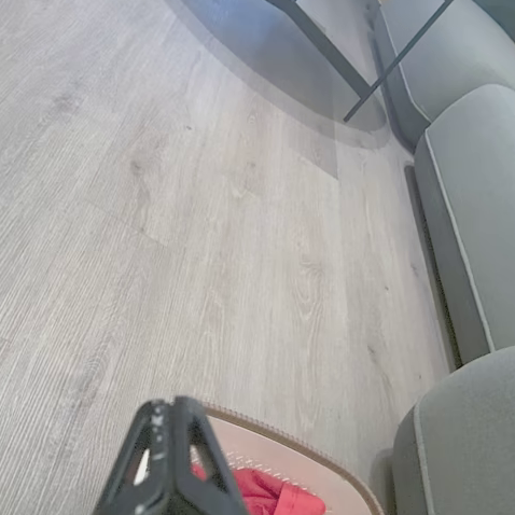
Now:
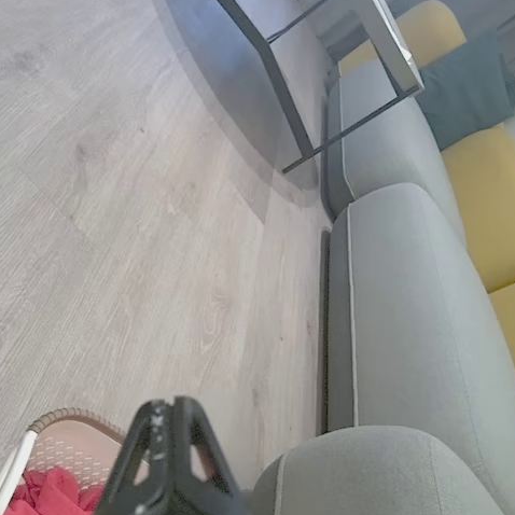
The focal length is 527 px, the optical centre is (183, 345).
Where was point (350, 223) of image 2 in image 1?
[432, 148]
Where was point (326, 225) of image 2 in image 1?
[407, 159]
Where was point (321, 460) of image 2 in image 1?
[459, 398]
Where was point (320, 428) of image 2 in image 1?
[453, 367]
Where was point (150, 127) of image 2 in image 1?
[196, 122]
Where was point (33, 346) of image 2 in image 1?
[137, 356]
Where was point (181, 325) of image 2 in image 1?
[276, 302]
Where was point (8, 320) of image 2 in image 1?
[108, 339]
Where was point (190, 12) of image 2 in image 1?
[206, 0]
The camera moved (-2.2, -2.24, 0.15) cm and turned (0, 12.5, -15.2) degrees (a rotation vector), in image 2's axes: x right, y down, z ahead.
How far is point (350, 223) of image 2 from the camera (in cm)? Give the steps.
In image 1: (432, 148)
Lens distortion: small
Without the rotation = (432, 148) rotated by (0, -12.5, 15.2) degrees = (342, 216)
Parallax in x = 342 − 350 = -8 px, too small to triangulate
Depth ≈ 172.3 cm
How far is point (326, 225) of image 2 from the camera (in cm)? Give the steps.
In image 1: (407, 159)
Lens distortion: small
Without the rotation = (407, 159) rotated by (0, -12.5, 15.2) degrees = (319, 218)
Parallax in x = 319 − 326 = -7 px, too small to triangulate
Depth ≈ 192.9 cm
